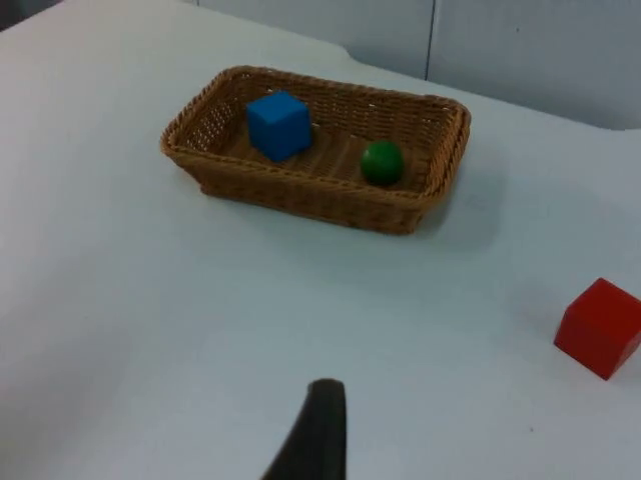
Prompt: nearer the camera? the red cube at (600, 326) or the point at (345, 106)
Tell me briefly.
Response: It looks like the red cube at (600, 326) is nearer.

Prompt: the point at (621, 321) or the point at (237, 103) nearer to camera
Tell me briefly.
Response: The point at (621, 321) is closer to the camera.

Prompt: What's the z-distance of the point at (524, 327) from the camera, in inches? Tell me briefly.
Response: 20.6 in.

